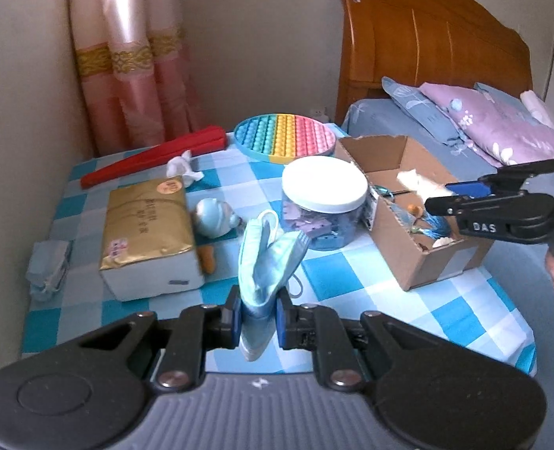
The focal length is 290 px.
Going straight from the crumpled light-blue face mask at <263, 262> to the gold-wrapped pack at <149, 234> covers 6.5 inches.
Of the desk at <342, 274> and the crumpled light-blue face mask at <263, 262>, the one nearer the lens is the crumpled light-blue face mask.
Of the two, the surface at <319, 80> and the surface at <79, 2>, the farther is the surface at <319, 80>.
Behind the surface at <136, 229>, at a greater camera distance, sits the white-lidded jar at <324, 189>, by 1.8 inches.
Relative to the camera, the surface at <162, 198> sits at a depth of 12.2 inches.
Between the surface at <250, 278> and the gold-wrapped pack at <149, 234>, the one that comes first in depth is the surface at <250, 278>.
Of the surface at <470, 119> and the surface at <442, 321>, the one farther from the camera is the surface at <470, 119>.
